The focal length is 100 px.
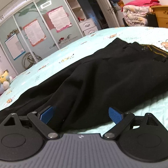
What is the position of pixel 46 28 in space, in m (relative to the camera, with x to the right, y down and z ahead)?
(-0.947, -1.414, 2.026)

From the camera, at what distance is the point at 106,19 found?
283.0 cm

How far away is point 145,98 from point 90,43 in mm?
818

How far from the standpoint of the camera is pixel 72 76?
24.2 cm

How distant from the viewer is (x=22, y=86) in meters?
0.754

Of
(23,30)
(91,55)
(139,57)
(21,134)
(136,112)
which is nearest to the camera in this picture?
(21,134)

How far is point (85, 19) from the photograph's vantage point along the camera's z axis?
7.927ft

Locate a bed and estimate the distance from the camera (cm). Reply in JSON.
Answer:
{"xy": [159, 103], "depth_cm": 15.1}

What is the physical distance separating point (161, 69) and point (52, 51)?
2536 mm

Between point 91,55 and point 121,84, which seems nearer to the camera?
point 121,84

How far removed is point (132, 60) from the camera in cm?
26.2

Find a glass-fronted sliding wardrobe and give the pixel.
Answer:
(32, 34)

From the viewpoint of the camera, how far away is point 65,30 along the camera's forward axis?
2168 millimetres

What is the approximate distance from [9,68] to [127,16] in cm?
303.0

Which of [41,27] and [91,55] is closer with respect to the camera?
[91,55]

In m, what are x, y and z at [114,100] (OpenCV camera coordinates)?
(0.062, 0.034, 0.187)

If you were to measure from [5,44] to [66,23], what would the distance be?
5.919 ft

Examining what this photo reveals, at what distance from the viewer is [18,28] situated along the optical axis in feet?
5.841

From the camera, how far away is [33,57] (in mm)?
2266
